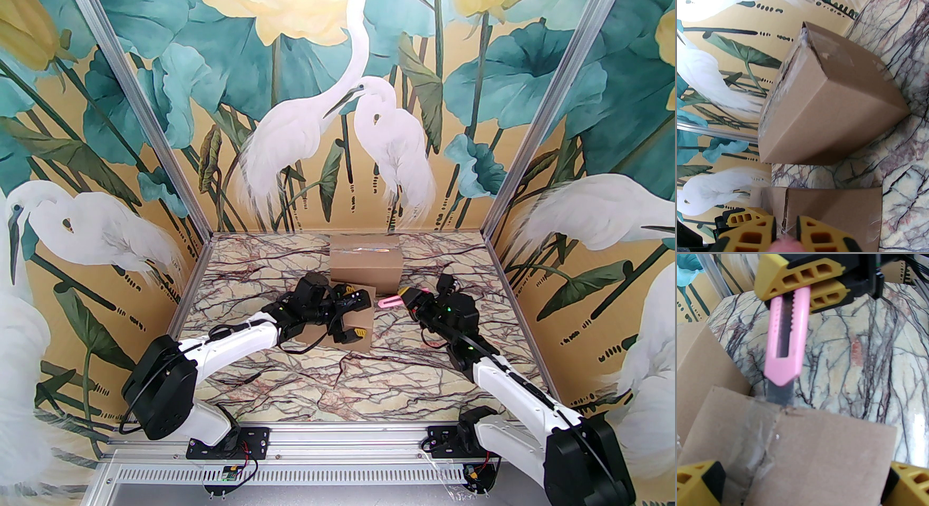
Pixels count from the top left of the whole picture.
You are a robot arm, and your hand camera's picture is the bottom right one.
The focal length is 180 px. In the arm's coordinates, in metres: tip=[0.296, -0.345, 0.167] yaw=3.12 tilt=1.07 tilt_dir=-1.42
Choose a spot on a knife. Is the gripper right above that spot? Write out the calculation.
Knife: pixel (786, 342)
Where the gripper would land: (792, 468)
Offset right in the picture ≈ 0.003 m
Offset up in the picture ≈ 0.072 m
Picture right, in the arm's axes = (cos(yaw), sin(yaw)) = (cos(3.12), sin(3.12)) = (-1.000, 0.022)
Picture up, in the arm's axes = (-sin(yaw), cos(yaw)) = (-0.022, -1.000)
Move = offset right × picture right + offset up × picture up = 0.003 × (-1.000, 0.022) + 0.072 × (-0.022, -1.000) = (-0.005, -0.072) m
New position = tip + move = (0.296, -0.345) + (-0.005, -0.072) = (0.291, -0.417) m
Distance to move = √((-0.005)² + (-0.072)²) = 0.072 m
Lined up (within 0.02 m)? 0.072 ≥ 0.02, so no
